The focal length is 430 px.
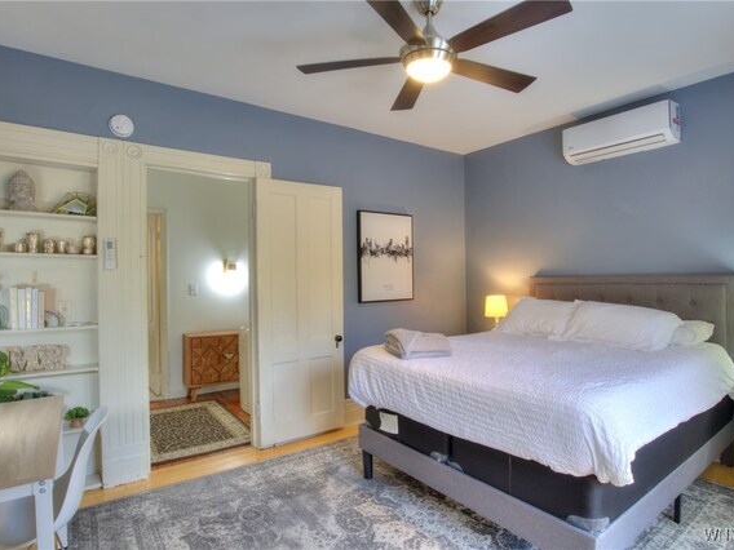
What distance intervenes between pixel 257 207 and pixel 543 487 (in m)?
2.60

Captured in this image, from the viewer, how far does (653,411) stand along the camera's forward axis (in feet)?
6.10

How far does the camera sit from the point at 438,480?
7.37ft

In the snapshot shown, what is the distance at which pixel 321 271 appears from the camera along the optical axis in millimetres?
3608

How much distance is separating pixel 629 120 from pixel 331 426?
11.1ft

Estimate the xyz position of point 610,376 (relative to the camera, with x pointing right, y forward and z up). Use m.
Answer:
(1.16, 2.03, -0.48)

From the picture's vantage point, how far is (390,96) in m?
3.22

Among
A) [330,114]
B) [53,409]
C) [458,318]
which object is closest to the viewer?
[53,409]

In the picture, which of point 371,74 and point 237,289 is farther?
point 237,289

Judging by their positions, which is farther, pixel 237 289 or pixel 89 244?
pixel 237 289

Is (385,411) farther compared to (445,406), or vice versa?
(385,411)

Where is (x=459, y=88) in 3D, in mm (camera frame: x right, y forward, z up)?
(668, 3080, 1348)

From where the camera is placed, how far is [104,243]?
274cm

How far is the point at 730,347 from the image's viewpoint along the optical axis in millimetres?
2894

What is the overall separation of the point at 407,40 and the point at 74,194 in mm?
2273

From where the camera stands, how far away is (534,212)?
4.16 meters

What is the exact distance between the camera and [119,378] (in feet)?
9.15

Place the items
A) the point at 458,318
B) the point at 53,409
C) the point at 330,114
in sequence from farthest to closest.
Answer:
the point at 458,318, the point at 330,114, the point at 53,409

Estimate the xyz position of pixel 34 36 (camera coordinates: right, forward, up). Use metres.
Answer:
(-1.88, 2.41, 1.34)

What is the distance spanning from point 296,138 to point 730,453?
393cm

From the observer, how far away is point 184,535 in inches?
86.3

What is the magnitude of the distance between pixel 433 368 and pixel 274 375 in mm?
1525

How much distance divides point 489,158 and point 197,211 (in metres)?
3.31
